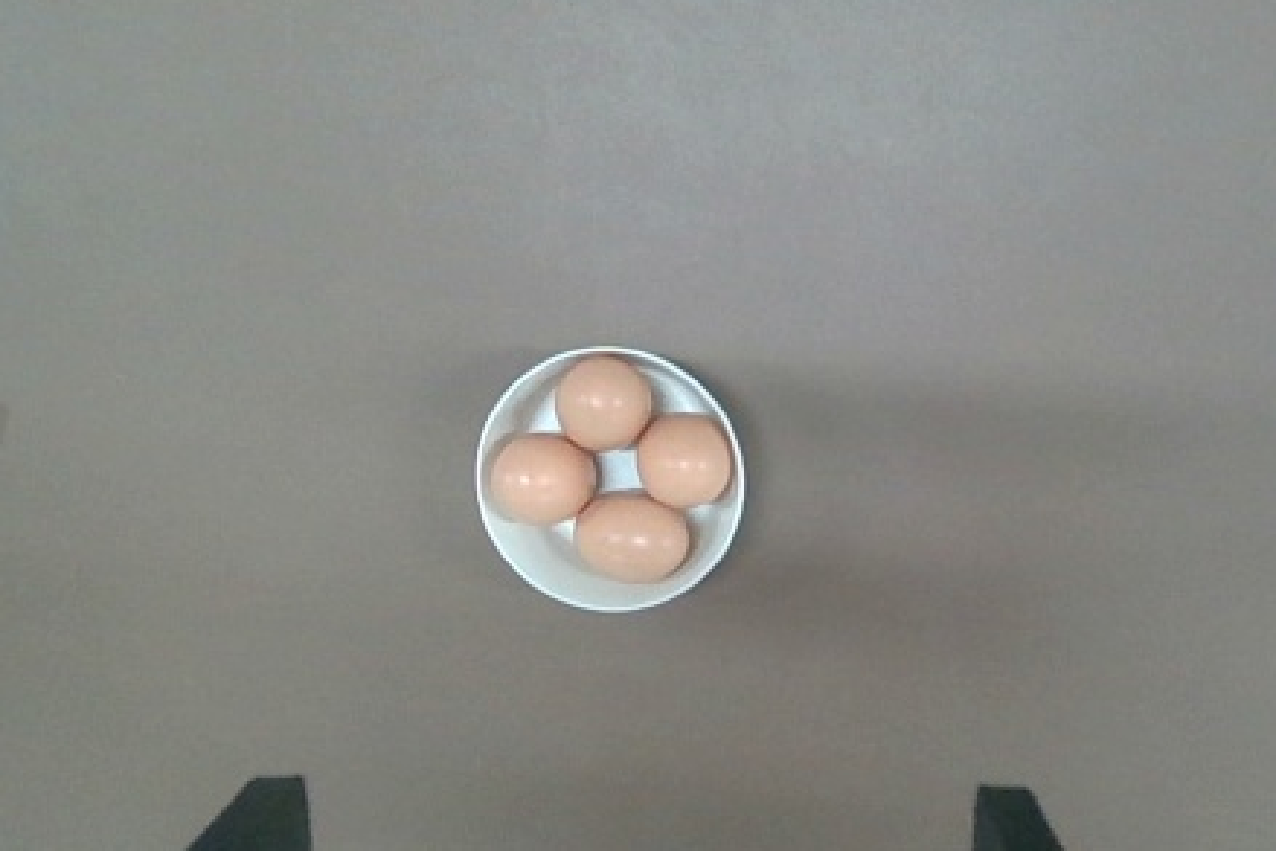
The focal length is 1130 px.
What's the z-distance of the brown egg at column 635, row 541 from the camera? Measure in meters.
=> 0.495 m from the camera.
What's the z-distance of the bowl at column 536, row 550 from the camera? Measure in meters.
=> 0.514 m from the camera.
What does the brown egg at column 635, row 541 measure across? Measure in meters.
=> Best guess: 0.049 m.
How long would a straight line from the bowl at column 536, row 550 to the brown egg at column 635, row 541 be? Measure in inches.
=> It comes to 2.0 in.
